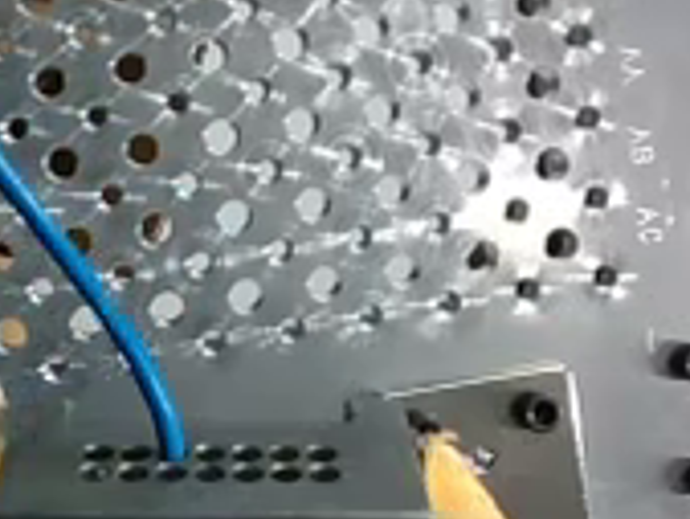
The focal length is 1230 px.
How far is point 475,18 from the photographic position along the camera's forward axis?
31.1 centimetres

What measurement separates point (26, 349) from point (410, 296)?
9.7cm

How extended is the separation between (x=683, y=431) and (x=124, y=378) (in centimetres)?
14.4

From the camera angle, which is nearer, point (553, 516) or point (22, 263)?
point (22, 263)

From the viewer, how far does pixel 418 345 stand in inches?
12.40

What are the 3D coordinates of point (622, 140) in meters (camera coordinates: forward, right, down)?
(0.320, 0.068, -0.029)

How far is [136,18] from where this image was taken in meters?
0.297

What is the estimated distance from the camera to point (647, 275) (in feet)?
1.063

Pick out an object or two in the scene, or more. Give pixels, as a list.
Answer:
- connector [210, 500]

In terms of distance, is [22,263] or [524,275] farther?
[524,275]

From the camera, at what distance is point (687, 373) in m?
0.324

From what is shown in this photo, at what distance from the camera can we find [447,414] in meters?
0.313

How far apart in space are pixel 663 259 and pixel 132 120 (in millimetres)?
138

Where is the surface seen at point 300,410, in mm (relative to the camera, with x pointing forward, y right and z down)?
(311, -11, 38)

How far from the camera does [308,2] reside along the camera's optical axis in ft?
0.997

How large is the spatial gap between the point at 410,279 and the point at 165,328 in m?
0.063

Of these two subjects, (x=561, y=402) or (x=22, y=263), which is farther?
(x=561, y=402)

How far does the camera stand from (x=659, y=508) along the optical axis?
329mm
